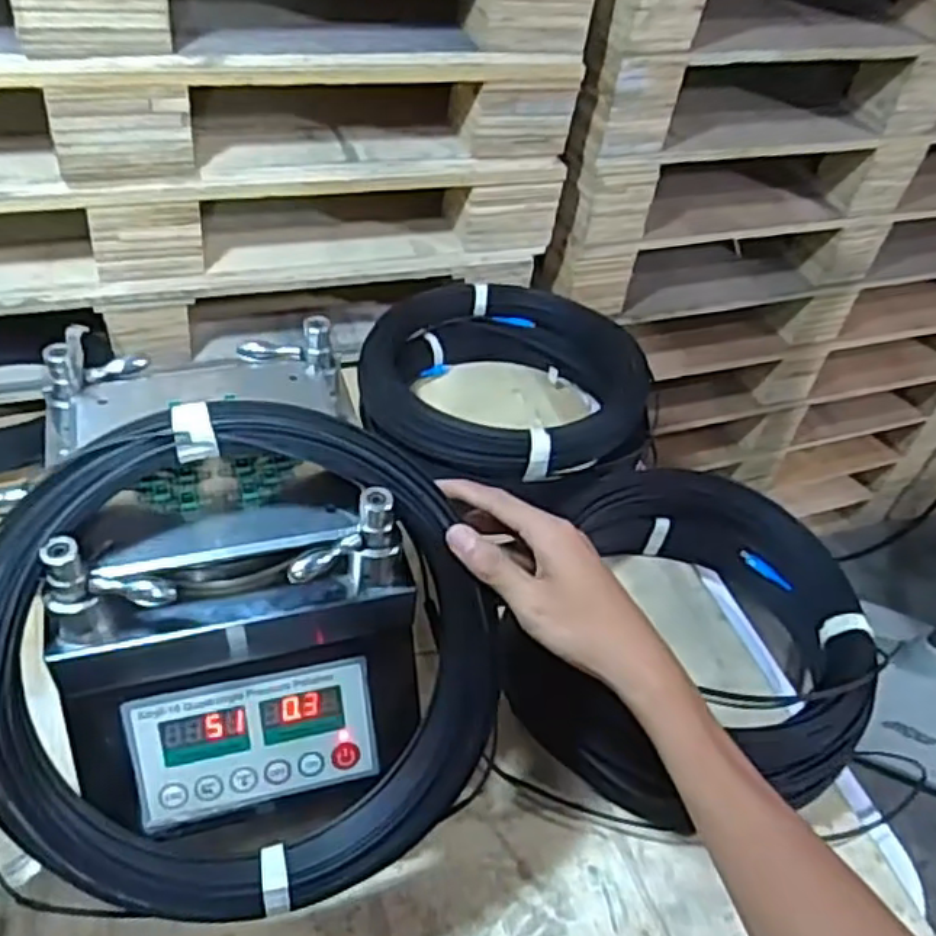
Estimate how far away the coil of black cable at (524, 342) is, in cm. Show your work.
Opposite edges: (357, 382), (652, 382)
Actual size ~ 32.7 cm
Size in the image = 652 - 357 = 295 px
Focal length ~ 860 px
Depth = focal length * actual size / size in the image = 860 * 32.7 / 295 = 95.3 cm
